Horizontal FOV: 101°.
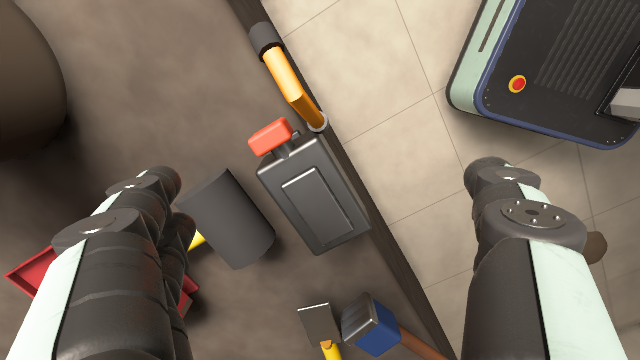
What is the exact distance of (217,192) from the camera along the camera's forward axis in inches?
11.99

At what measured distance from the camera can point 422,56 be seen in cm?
97.0

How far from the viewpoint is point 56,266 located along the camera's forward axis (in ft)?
0.222

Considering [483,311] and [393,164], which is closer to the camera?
[483,311]

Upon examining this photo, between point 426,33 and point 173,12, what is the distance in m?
0.910

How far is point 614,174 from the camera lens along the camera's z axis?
116.0 centimetres

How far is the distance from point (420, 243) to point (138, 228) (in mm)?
1346

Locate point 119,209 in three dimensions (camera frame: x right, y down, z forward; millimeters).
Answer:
(-71, 10, 94)

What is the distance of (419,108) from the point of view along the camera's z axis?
3.411 ft

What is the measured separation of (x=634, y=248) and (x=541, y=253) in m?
1.978

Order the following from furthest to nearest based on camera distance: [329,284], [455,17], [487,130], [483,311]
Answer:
1. [487,130]
2. [455,17]
3. [329,284]
4. [483,311]

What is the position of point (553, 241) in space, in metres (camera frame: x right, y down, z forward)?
(0.066, 0.017, 0.075)

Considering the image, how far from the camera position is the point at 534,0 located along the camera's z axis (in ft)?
2.253

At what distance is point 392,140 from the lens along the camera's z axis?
1.087m

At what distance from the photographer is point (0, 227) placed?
1.282 ft

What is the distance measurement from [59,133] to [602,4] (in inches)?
47.18

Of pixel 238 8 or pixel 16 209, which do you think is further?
pixel 16 209

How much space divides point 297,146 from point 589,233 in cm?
157.0

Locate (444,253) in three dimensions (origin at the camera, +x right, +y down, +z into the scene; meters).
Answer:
(0.615, 0.363, 1.306)

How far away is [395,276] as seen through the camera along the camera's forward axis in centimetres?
45.9

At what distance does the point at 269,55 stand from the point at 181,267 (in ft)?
0.509

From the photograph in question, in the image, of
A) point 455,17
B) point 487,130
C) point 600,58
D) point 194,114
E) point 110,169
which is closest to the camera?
point 194,114

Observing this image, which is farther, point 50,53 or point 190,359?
point 50,53
